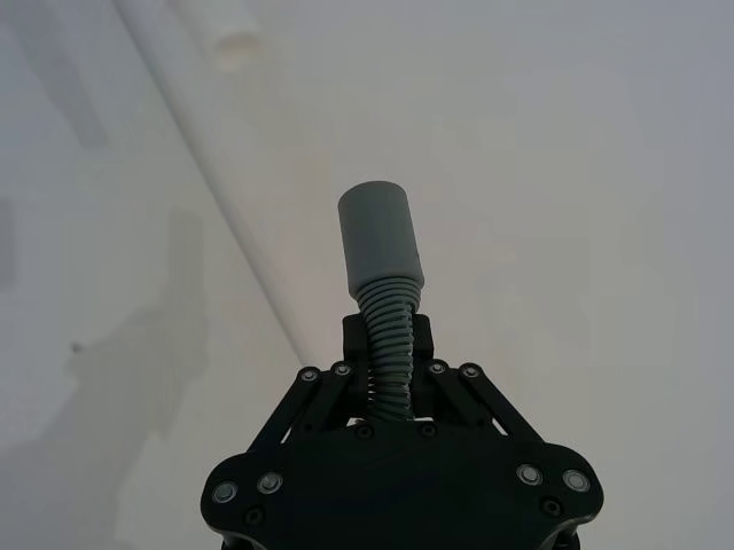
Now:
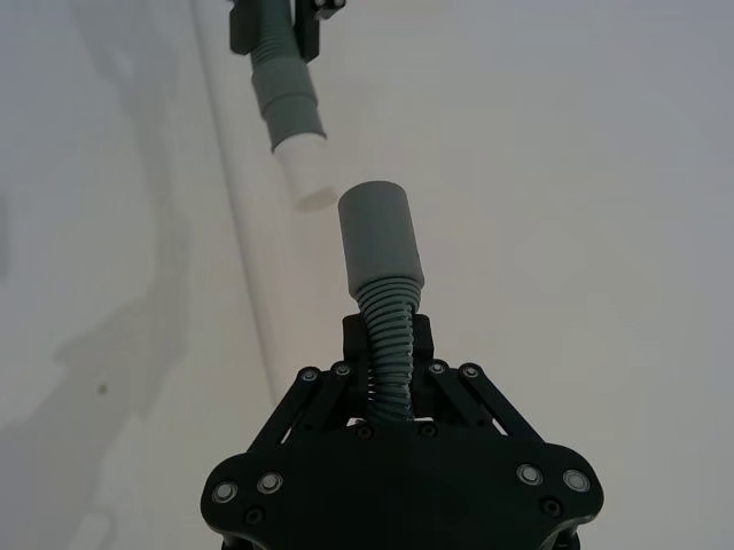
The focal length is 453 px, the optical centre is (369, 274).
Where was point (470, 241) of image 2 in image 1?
[455, 78]
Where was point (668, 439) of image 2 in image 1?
[701, 255]
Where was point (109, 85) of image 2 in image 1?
out of view
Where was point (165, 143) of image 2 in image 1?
[57, 31]
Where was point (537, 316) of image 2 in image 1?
[545, 151]
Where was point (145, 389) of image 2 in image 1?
[124, 322]
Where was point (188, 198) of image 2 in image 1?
[111, 97]
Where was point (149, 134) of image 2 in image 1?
[30, 20]
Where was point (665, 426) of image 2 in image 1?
[698, 243]
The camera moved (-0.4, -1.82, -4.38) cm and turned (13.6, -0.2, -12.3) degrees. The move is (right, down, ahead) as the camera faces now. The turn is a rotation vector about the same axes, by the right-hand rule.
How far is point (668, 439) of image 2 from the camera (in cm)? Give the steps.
In image 1: (701, 255)
Lens distortion: small
With the camera's turn undone = (701, 255) rotated by (-13.6, 0.2, 12.3) degrees = (701, 438)
Parallax in x = 701 - 668 = 33 px
Pixels from centre = 701 - 369 = 332 px
Depth = (focal length * move right - pixels from centre * move ahead) / parallax = (453 * (-0.4) - 332 * (-4.38)) / 33 = (-181.2 - (-1454.16)) / 33 = 1272.96 / 33 = 38.6 cm
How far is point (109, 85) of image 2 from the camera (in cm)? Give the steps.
In image 1: out of view, so can't triangulate
Depth by eye ~ 34.2 cm
